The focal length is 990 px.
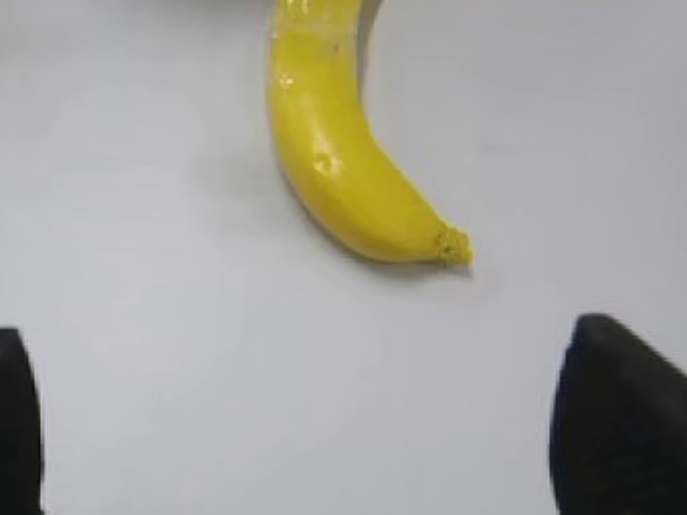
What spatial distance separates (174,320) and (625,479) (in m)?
0.243

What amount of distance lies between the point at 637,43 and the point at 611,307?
4.50 inches

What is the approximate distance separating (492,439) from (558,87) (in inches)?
5.51

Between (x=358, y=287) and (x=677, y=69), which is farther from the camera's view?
(x=677, y=69)

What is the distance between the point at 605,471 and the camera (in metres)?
0.107

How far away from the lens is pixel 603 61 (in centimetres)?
38.5

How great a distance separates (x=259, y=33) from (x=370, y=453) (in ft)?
0.548

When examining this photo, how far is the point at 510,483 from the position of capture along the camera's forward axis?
31.6 cm

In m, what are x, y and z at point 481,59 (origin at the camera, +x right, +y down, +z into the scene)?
(0.054, -0.077, 0.382)

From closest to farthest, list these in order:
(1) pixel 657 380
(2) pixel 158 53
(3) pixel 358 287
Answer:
(1) pixel 657 380
(3) pixel 358 287
(2) pixel 158 53

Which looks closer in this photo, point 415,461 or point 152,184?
point 415,461

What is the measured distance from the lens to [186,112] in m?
0.364

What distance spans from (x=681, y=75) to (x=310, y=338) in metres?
0.180

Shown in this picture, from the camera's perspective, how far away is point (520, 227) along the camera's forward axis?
353mm

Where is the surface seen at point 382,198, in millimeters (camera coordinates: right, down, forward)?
(13, -19, 327)

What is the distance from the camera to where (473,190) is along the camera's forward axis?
0.358 metres

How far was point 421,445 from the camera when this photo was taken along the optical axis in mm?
319

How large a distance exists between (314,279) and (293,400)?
1.68 inches

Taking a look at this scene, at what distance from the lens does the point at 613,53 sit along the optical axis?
1.271ft

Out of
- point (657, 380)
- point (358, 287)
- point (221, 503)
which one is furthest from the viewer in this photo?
point (358, 287)

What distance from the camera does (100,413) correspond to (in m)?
0.316

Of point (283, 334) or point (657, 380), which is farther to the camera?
point (283, 334)

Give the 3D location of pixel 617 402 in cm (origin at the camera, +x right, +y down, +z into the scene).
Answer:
(2.8, 1.5, 10.3)
